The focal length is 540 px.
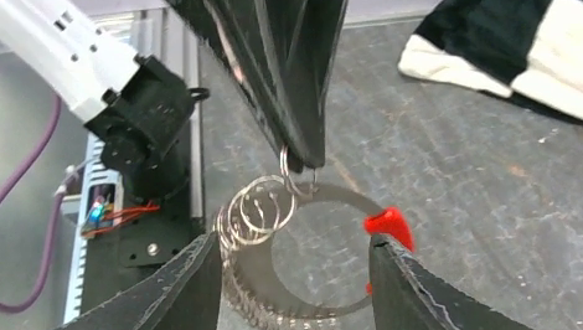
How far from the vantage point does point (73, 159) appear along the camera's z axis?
1.977ft

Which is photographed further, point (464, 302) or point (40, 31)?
point (40, 31)

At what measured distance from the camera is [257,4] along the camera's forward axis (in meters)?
0.185

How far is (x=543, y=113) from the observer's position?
615 millimetres

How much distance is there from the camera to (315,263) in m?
0.510

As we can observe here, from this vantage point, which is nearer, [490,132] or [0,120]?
[490,132]

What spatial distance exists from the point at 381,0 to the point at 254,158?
328 millimetres

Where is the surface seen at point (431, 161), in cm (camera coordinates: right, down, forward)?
(15.2, -0.3, 58.0)

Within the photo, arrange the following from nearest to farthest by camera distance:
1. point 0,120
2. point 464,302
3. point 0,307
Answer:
point 464,302 → point 0,307 → point 0,120

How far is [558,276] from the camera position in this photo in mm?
490

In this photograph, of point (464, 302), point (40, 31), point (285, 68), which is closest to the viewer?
point (464, 302)

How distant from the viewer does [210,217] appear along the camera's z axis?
1.798ft

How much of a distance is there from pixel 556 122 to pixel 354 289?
1.035 feet

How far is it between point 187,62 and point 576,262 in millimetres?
499

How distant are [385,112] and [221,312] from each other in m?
0.298

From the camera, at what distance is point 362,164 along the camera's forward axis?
0.582 meters

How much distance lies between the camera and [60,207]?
22.02 inches

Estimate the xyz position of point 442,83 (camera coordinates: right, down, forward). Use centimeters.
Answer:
(18.4, -9.8, 65.2)

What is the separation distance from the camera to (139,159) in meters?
0.473

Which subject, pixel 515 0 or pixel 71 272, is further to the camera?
pixel 515 0

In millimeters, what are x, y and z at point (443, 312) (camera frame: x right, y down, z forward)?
(25, 25, 88)

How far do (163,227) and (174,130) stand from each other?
0.110 meters

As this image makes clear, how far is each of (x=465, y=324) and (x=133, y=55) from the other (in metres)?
0.429
